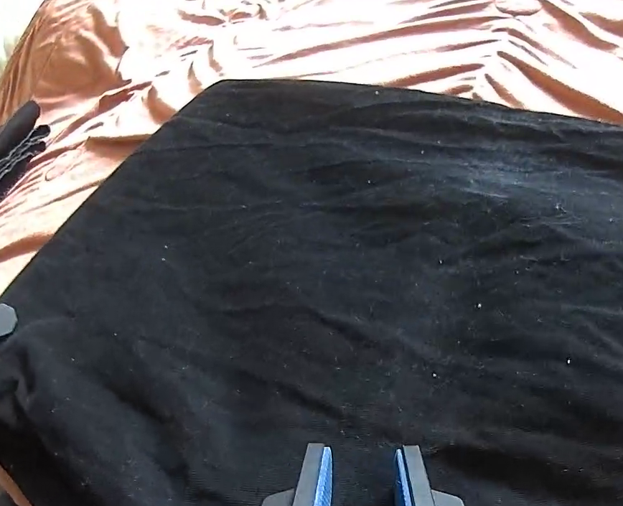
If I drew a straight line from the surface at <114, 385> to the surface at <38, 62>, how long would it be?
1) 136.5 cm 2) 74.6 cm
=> 2) 74.6 cm
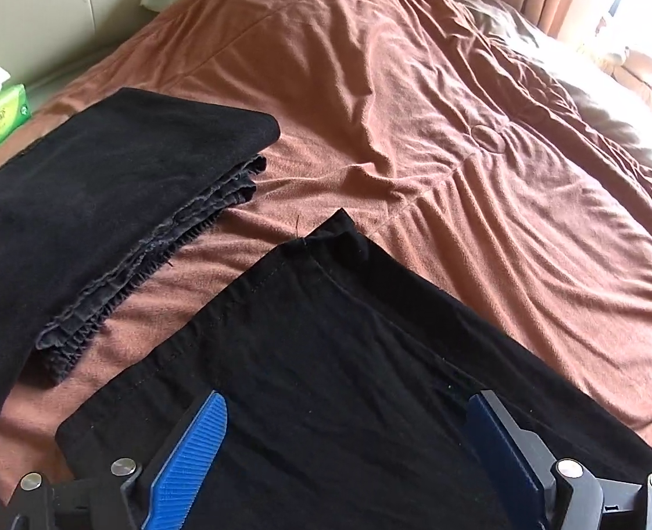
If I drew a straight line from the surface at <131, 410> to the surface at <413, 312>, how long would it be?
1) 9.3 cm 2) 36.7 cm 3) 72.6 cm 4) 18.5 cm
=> 4) 18.5 cm
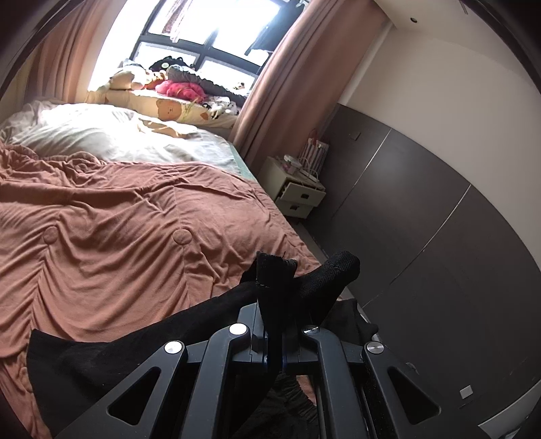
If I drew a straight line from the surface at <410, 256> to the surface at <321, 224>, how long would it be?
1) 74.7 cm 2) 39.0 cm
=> 1) 74.7 cm
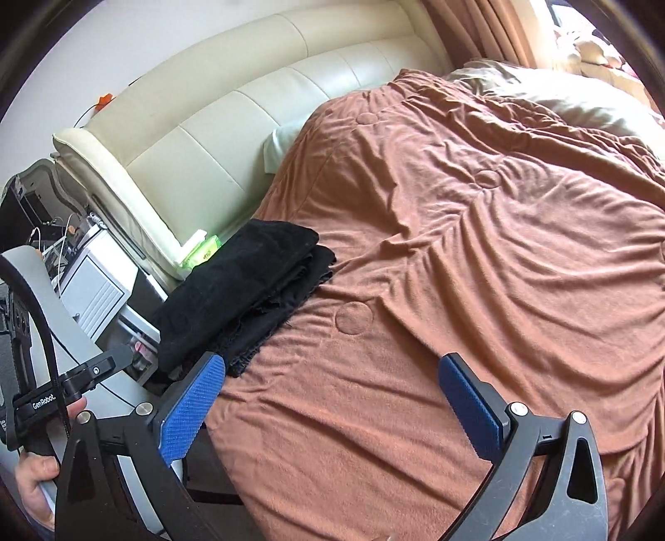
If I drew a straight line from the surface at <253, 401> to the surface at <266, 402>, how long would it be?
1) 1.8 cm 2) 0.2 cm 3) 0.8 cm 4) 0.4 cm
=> 1) 1.8 cm
